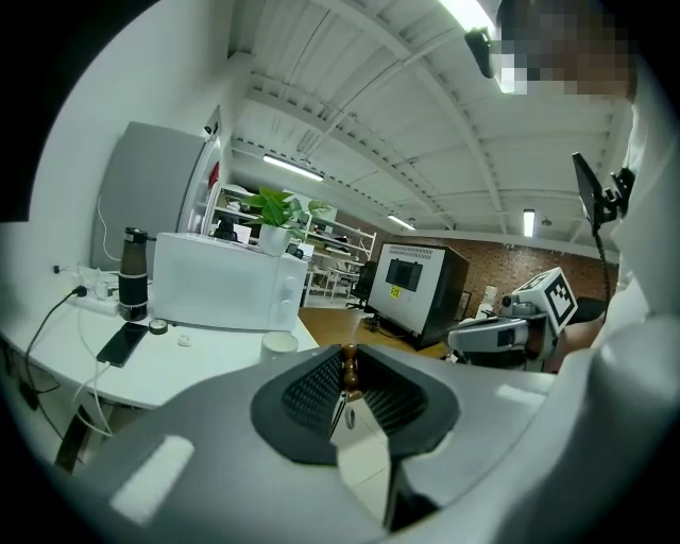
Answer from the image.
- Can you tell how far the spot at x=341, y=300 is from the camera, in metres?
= 3.561
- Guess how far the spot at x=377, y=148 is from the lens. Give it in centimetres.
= 219.2
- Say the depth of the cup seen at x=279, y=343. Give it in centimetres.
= 31.8
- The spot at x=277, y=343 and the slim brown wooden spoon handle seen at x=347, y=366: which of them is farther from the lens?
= spot at x=277, y=343
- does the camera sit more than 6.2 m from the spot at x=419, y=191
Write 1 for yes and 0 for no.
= 0
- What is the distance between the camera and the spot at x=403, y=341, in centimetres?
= 73.1
